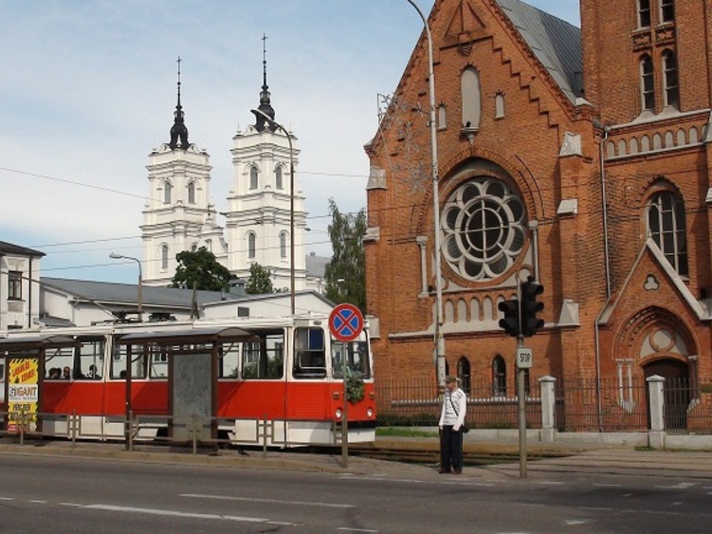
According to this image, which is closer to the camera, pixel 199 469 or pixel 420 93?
pixel 199 469

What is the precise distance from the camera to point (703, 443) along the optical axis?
86.9 feet

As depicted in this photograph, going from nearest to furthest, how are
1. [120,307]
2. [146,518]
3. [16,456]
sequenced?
[146,518] < [16,456] < [120,307]

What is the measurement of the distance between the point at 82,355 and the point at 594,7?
19.9m

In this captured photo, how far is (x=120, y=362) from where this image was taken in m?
29.0

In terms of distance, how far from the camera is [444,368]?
30.0 meters

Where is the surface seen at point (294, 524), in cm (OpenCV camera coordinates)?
(-68, 287, 1245)

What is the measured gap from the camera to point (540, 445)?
94.7 ft

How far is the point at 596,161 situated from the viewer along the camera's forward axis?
35.9 metres

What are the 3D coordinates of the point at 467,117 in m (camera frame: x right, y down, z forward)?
(3.82, -5.11, 38.10)

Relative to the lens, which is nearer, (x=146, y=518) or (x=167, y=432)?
(x=146, y=518)

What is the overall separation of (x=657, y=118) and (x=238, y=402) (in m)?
16.8

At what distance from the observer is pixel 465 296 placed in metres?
38.0

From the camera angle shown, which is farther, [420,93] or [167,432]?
[420,93]

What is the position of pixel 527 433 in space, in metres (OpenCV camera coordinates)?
(4.97, 4.83, 32.33)

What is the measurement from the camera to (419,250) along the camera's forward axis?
3891cm

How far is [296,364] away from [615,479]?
9.16 meters

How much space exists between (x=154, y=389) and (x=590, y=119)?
1655 cm

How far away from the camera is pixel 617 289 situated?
115ft

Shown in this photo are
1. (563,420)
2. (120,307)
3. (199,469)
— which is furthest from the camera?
(120,307)

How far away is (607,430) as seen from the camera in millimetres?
32389

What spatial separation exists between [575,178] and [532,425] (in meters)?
7.82

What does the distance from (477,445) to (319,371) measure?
541 centimetres
